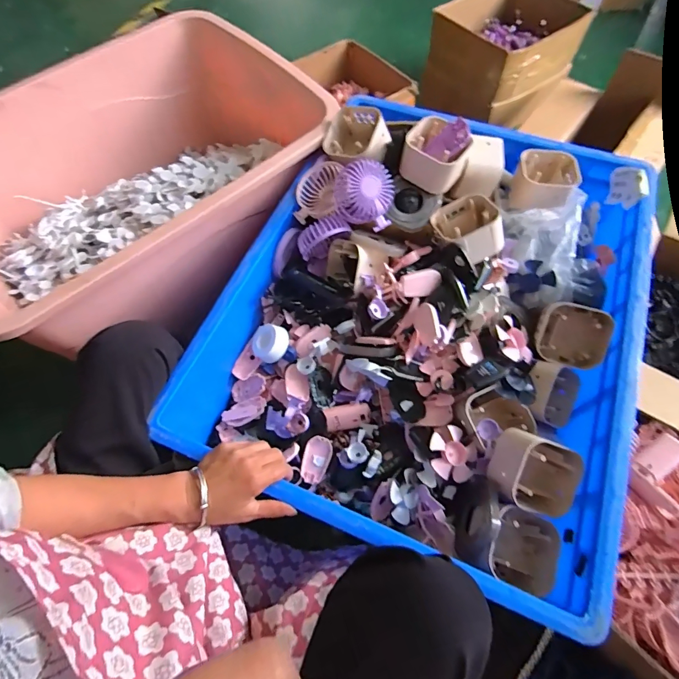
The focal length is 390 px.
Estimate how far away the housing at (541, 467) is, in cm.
49.8
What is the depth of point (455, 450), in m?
0.519
